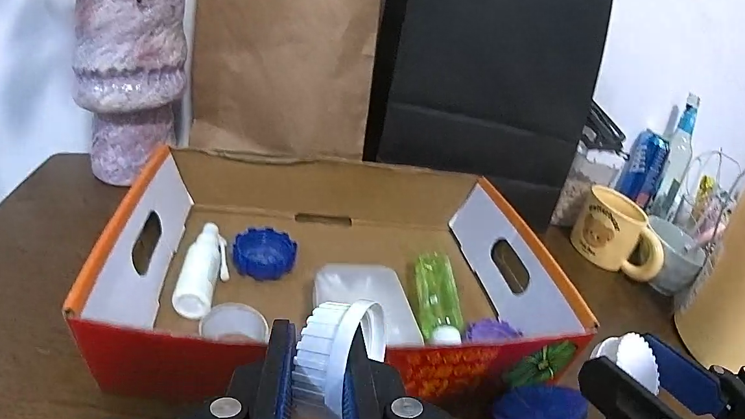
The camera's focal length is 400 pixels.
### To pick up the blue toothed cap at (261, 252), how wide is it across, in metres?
0.052 metres

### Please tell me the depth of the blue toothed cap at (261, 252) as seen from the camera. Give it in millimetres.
322 millimetres

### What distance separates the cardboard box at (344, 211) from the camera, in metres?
0.409 metres

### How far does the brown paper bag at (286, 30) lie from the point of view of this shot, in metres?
0.385 metres

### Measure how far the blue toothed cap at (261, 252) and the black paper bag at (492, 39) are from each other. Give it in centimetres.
31.1 centimetres

